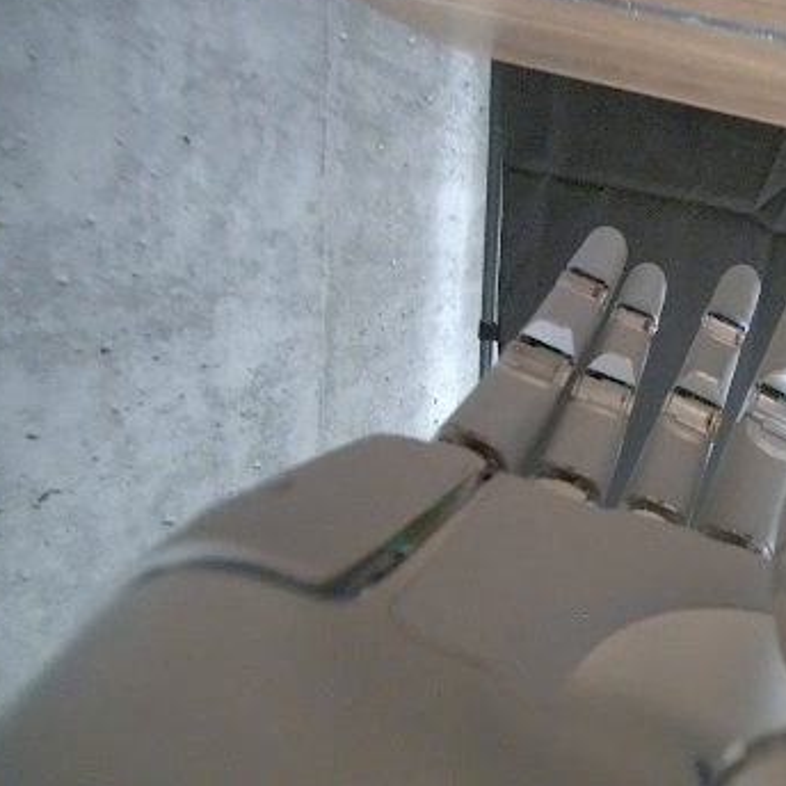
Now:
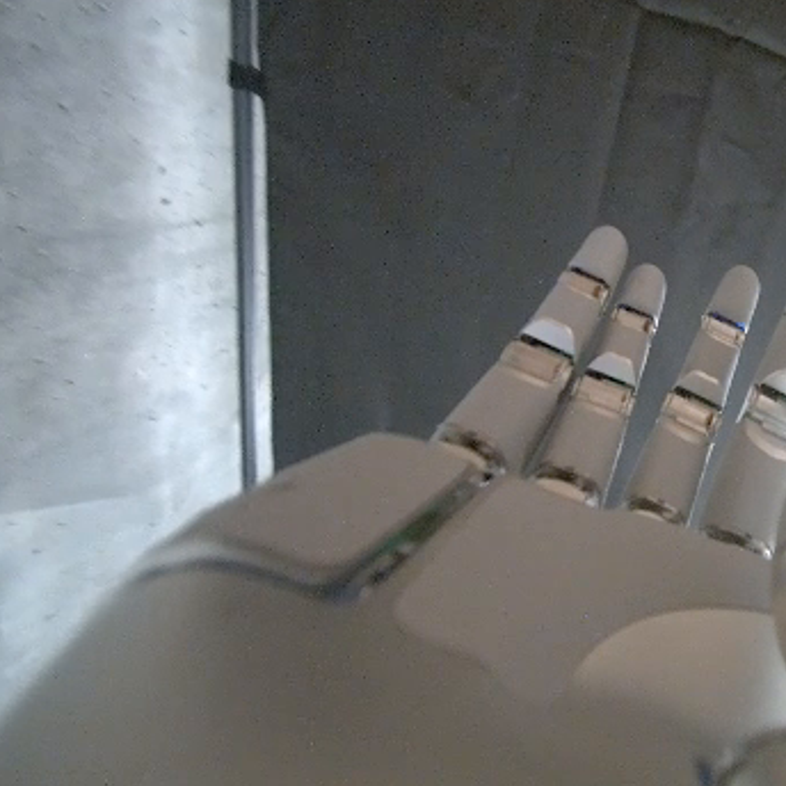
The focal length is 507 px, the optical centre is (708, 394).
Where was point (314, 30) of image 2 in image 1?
[533, 291]
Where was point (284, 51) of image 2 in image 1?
[513, 307]
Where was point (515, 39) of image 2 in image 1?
[671, 273]
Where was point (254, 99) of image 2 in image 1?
[494, 342]
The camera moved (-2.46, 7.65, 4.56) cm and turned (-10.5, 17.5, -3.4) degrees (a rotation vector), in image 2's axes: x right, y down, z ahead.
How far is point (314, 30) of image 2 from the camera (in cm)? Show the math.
In image 1: (533, 291)
Lens distortion: small, but non-square pixels can throw off triangulation
Depth by eye ~ 53.7 cm
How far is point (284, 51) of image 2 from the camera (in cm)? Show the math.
In image 1: (513, 307)
Lens distortion: small, but non-square pixels can throw off triangulation
Depth by eye ~ 54.4 cm
